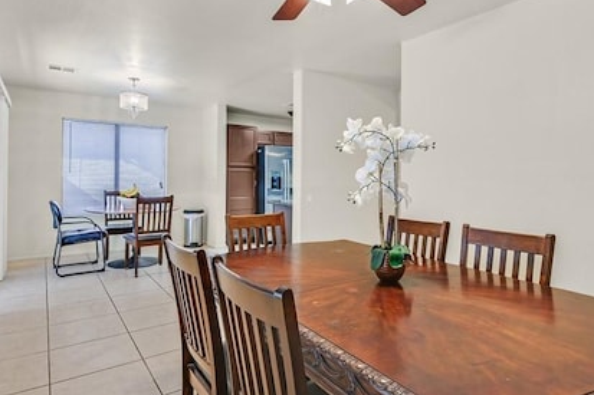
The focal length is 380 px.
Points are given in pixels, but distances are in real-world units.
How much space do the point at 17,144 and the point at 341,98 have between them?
445 centimetres

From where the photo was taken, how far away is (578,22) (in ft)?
6.97

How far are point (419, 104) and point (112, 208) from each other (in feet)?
15.0

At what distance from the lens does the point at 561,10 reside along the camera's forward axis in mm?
2192

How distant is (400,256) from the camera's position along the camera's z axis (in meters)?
1.51

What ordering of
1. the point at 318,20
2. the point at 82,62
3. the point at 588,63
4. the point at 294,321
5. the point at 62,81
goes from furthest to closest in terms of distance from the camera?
the point at 62,81
the point at 82,62
the point at 318,20
the point at 588,63
the point at 294,321

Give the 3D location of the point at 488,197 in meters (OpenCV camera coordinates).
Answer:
(1.36, -0.01, 2.63)

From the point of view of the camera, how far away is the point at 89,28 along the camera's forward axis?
301 cm

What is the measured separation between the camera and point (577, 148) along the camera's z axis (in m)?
2.17

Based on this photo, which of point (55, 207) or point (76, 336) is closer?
point (76, 336)

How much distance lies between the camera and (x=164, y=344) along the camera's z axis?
2.80 m

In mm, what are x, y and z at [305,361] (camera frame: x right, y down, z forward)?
(28, 472, 1134)

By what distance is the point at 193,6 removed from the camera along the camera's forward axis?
2.57 metres

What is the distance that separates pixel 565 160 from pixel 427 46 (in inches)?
55.6

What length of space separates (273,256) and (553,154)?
5.99 ft

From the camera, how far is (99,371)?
244 centimetres

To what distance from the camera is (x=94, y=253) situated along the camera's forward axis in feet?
18.9

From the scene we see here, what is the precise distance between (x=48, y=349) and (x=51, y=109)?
3964 millimetres

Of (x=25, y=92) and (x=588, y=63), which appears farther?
(x=25, y=92)

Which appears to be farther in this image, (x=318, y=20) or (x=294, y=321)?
(x=318, y=20)

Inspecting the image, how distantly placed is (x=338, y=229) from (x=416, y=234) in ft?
7.14

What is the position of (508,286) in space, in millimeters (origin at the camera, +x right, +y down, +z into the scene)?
(845, 351, 1500)

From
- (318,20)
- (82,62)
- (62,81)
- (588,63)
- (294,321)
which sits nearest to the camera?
(294,321)
